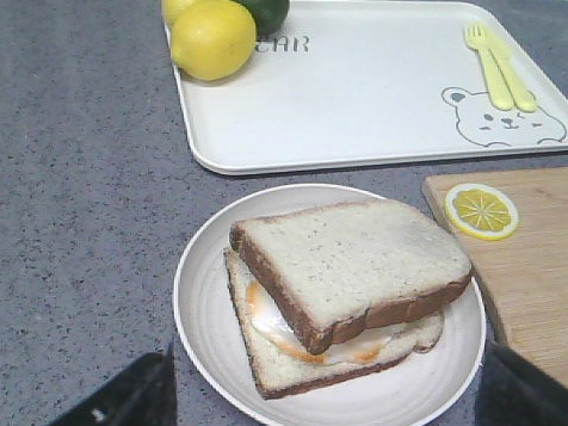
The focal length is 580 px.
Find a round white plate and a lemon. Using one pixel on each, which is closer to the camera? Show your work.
Round white plate: pixel (383, 405), depth ≈ 35.1 cm
Lemon: pixel (481, 210), depth ≈ 46.1 cm
Compare the depths: 35.1 < 46.1
Closer: round white plate
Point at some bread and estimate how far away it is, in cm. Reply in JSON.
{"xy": [345, 270], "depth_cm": 34.9}
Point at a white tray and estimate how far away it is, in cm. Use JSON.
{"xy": [364, 82], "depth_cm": 58.9}
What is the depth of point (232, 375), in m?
0.34
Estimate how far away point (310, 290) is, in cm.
32.9
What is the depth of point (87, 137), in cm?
46.9
